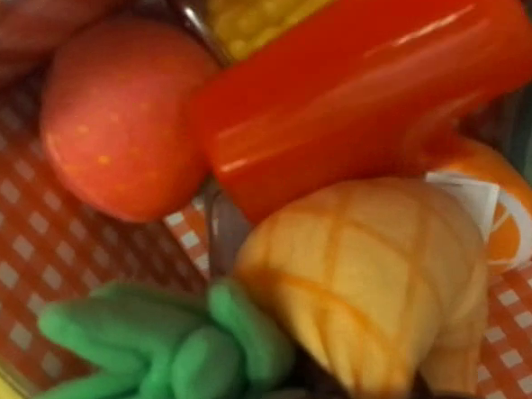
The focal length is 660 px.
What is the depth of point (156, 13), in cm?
18.2
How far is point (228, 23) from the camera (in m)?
0.172
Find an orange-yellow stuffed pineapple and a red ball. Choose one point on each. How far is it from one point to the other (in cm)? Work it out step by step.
Orange-yellow stuffed pineapple: pixel (380, 269), depth ≈ 13.6 cm
Red ball: pixel (129, 122), depth ≈ 16.2 cm
Gap in the image plane ≈ 6.7 cm
Depth gap = 16.2 - 13.6 = 2.6 cm
Straight-line distance = √(gap in the image plane² + depth gap²) = √(6.7² + 2.6²) = 7.2 cm
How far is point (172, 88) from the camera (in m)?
0.163
